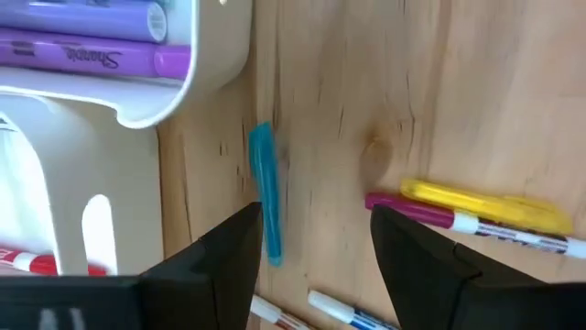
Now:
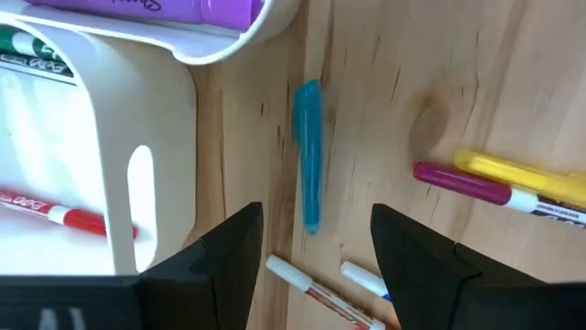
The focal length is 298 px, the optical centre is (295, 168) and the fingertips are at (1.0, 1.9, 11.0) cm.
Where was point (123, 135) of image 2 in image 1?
[76, 185]
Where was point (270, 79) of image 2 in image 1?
[226, 121]
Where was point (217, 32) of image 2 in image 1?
[174, 83]
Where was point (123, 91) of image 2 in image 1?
[74, 144]
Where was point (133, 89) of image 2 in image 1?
[85, 142]
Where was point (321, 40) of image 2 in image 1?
[270, 84]
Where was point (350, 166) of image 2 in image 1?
[307, 198]
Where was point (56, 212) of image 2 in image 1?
[21, 259]
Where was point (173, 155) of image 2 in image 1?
[134, 203]
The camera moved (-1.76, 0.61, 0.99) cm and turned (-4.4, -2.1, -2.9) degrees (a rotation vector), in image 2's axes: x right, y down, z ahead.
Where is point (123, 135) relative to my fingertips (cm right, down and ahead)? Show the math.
Match in image 1: (76, 185)
Lens distortion: small
Without the rotation = (76, 185) rotated by (4.4, 2.1, 2.9) degrees = (92, 151)
Disparity in x = 92 - 123 = -31 px
Pixels from centre = 92 - 295 = -203 px
Depth = (focal length · move right - pixels from centre · move ahead) / disparity = (298 · (-1.76) - (-203) · 0.99) / (-31) = (-524.48 - (-200.97)) / (-31) = -323.51 / (-31) = 10.4 cm
Right of the camera = (x - centre x) · depth / focal length = (123 - 295) · 10.4 / 298 = -6.0 cm
Down from the camera = (y - centre y) · depth / focal length = (135 - 168) · 10.4 / 298 = -1.2 cm
Offset = (right, down, depth) - fingertips = (-6.0, -1.2, 10.4) - (1.0, 1.9, 11.0) = (-7.0, -3.1, -0.6) cm
Is that point where the fingertips would close? no
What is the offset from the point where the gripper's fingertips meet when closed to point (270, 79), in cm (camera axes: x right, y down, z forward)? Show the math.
Match in image 1: (226, 121)
Lens distortion: small
Without the rotation = (226, 121) rotated by (4.4, 2.1, 2.9) degrees = (239, 94)
Disparity in x = 239 - 270 = -31 px
Pixels from centre = 239 - 295 = -56 px
Depth = (focal length · move right - pixels from centre · move ahead) / disparity = (298 · (-1.76) - (-56) · 0.99) / (-31) = (-524.48 - (-55.44)) / (-31) = -469.04 / (-31) = 15.1 cm
Right of the camera = (x - centre x) · depth / focal length = (270 - 295) · 15.1 / 298 = -1.3 cm
Down from the camera = (y - centre y) · depth / focal length = (79 - 168) · 15.1 / 298 = -4.5 cm
Offset = (right, down, depth) - fingertips = (-1.3, -4.5, 15.1) - (1.0, 1.9, 11.0) = (-2.3, -6.4, 4.1) cm
Is that point where the fingertips would close? no
